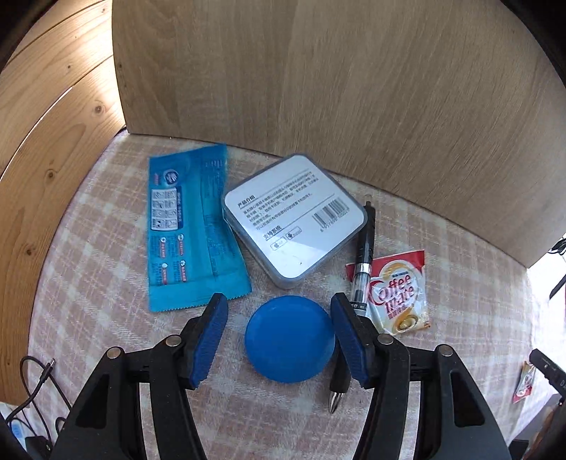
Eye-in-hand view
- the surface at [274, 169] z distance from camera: 12.7 centimetres
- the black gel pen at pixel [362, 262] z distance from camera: 11.9 centimetres
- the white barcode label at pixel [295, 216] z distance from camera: 11.8 centimetres
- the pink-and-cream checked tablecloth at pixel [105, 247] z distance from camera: 12.8 centimetres
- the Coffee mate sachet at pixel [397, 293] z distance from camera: 11.9 centimetres
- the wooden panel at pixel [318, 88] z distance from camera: 11.0 centimetres
